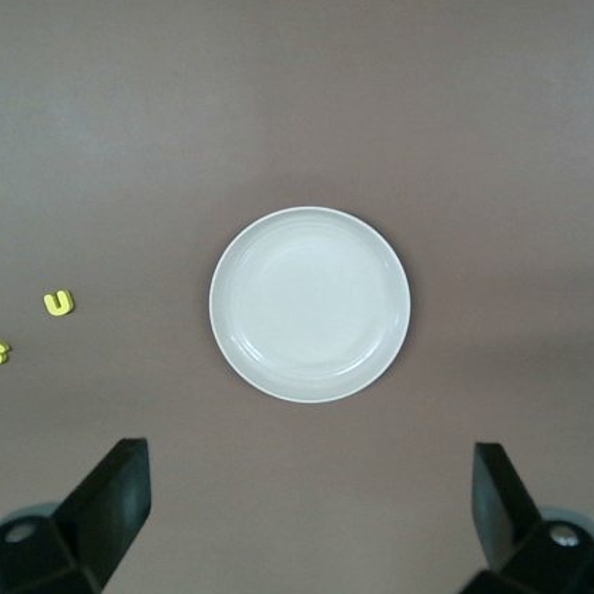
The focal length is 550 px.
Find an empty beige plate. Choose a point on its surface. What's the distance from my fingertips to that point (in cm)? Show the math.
Where the fingertips would meet: pixel (316, 455), depth ≈ 16.4 cm
Empty beige plate: pixel (309, 305), depth ≈ 56.5 cm
Ahead = object depth - fingertip depth = 56.5 - 16.4 = 40.1 cm
Right of the fingertips ≈ -3.3 cm
Down from the fingertips ≈ -0.7 cm
Straight-line distance = √(ahead² + right² + down²) = √(40.1² + (-3.3)² + (-0.7)²) = 40.2 cm
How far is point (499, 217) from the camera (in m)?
0.557
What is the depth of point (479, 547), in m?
0.605
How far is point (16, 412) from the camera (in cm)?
59.0
